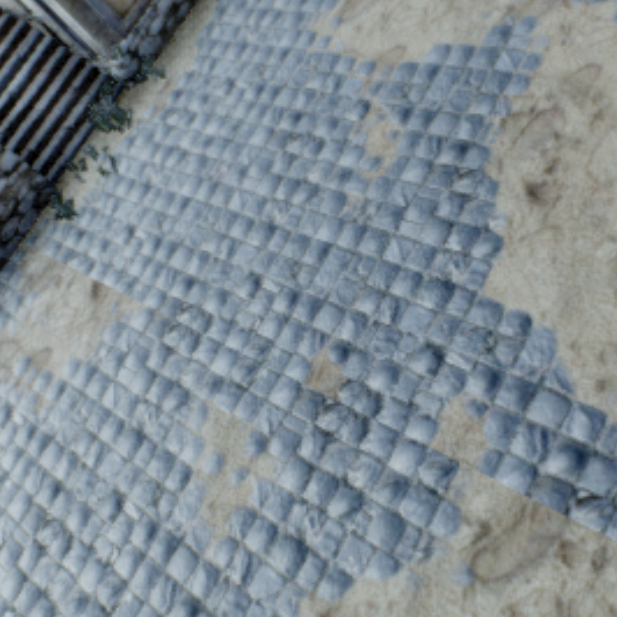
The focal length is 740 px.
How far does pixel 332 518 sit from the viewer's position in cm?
523

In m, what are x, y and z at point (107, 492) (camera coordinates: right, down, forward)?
(-1.69, 1.57, 6.43)

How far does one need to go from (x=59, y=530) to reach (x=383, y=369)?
3207 millimetres

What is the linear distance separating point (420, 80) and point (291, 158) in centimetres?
144

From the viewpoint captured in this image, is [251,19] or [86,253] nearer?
[86,253]

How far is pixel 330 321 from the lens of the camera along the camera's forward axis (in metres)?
6.06

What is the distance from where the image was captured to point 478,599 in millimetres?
4464

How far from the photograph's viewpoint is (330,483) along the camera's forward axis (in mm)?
5363

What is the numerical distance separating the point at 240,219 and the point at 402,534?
3.54 m

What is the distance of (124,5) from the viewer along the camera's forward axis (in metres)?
9.11

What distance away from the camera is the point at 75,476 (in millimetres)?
6721

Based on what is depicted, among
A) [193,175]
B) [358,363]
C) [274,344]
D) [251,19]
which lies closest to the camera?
[358,363]

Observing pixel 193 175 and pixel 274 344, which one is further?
pixel 193 175

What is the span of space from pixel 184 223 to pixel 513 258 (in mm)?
3555

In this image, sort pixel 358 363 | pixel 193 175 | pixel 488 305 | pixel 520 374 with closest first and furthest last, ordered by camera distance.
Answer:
1. pixel 520 374
2. pixel 488 305
3. pixel 358 363
4. pixel 193 175

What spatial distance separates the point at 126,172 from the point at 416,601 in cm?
586

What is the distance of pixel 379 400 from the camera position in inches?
216

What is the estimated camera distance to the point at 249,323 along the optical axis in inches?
256

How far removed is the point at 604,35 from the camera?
19.6ft

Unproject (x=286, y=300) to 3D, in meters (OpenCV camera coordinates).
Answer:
(-0.18, -0.07, 6.41)

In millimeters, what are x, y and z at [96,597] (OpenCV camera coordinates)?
(-1661, 2281, 5977)

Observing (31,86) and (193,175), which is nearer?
(193,175)

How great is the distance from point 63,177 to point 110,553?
492 cm
